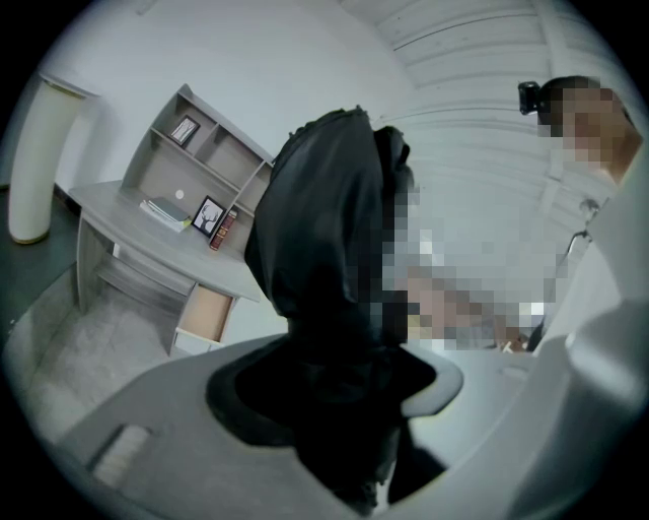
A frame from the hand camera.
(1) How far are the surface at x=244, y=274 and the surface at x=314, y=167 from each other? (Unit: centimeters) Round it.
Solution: 87 centimeters.
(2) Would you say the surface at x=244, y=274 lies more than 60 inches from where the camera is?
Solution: No.
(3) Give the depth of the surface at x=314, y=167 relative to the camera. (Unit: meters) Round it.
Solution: 0.07 meters.
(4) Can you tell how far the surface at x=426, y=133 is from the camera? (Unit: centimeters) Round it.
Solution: 139 centimeters.
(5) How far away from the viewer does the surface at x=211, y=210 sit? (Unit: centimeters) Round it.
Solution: 76 centimeters.
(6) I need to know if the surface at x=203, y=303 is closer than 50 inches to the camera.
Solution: Yes.
